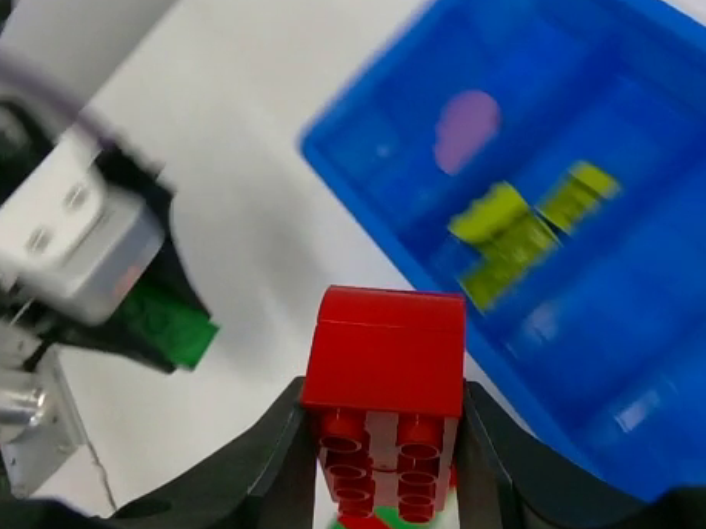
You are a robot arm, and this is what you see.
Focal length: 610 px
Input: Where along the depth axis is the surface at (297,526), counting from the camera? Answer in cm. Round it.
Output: 10 centimetres.
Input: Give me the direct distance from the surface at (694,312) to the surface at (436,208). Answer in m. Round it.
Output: 0.16 metres.
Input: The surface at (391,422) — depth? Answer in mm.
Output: 119 millimetres.
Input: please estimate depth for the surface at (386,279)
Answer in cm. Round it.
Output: 44 centimetres.
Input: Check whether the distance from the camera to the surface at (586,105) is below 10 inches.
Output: No.
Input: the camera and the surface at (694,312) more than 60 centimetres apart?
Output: No.
